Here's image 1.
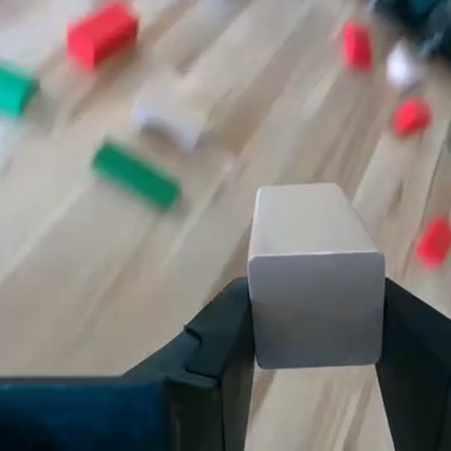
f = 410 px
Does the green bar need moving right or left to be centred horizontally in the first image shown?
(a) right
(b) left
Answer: (a) right
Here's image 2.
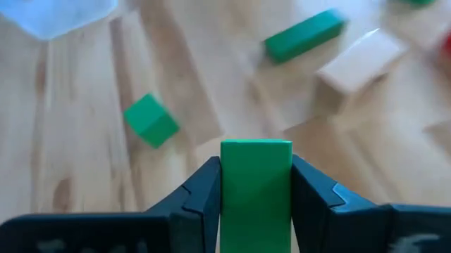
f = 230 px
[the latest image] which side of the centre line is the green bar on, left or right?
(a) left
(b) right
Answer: (b) right
